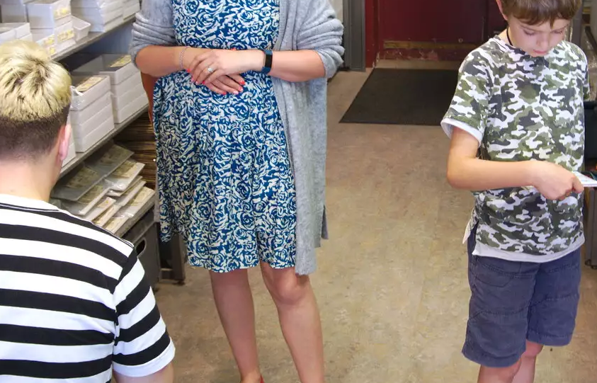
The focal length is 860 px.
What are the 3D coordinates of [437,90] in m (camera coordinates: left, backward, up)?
(-1.03, -6.30, 0.74)

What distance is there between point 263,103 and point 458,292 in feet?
4.91

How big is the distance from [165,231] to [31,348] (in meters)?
1.28

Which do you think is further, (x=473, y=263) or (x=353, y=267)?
(x=353, y=267)

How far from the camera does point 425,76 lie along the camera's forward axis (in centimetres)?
674

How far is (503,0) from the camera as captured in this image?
5.70ft

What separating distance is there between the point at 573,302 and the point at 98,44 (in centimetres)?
235

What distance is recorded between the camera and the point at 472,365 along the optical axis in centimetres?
292

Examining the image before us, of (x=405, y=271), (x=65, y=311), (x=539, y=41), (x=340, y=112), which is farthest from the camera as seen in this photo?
(x=340, y=112)

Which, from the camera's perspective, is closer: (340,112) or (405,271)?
(405,271)

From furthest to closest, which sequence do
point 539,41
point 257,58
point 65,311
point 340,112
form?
point 340,112 → point 257,58 → point 539,41 → point 65,311

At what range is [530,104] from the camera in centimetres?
178

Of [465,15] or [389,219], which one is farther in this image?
[465,15]

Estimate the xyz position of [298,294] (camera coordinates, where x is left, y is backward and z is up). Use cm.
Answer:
(0, -249, -29)

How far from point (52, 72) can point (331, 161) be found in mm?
3603

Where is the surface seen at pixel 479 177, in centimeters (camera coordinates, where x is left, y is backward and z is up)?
(-36, -172, 3)

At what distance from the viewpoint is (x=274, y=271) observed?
2450mm

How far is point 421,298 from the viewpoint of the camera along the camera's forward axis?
3.40m

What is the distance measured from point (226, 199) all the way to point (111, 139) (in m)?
1.34

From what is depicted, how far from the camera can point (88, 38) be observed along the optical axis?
3173 mm

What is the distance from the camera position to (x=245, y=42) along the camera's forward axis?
223 cm

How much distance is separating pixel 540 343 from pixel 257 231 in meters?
0.81

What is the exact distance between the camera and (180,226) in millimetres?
2476
